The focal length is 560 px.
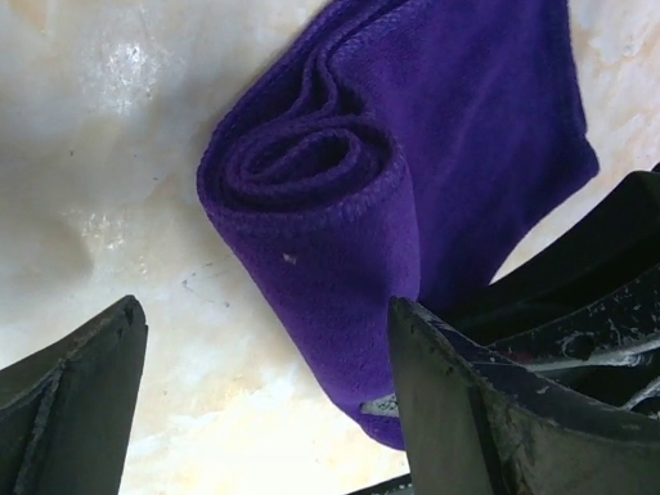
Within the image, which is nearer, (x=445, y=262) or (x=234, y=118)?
(x=234, y=118)

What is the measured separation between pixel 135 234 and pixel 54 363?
7.2cm

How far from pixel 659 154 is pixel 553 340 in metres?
0.275

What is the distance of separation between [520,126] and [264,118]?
0.130 metres

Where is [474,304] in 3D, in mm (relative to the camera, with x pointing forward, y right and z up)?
(211, 52, -21)

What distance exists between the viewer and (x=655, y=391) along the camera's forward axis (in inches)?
7.37

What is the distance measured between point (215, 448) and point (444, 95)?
164 mm

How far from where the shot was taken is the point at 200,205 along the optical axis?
169 mm

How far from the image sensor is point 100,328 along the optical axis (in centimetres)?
11.2

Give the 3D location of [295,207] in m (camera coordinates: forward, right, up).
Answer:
(0.149, -0.010, 0.011)

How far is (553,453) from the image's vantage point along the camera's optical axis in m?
0.068

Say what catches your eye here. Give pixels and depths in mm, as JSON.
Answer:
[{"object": "purple towel", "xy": [432, 162], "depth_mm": 223}]

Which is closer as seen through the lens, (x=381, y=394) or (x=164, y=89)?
(x=164, y=89)

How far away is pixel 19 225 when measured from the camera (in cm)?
13.5

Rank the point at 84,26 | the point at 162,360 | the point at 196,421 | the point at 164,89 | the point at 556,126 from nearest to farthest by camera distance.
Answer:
the point at 84,26, the point at 164,89, the point at 162,360, the point at 196,421, the point at 556,126

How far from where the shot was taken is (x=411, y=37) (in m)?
0.193

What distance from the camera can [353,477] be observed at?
0.304 metres

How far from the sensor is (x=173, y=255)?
170mm
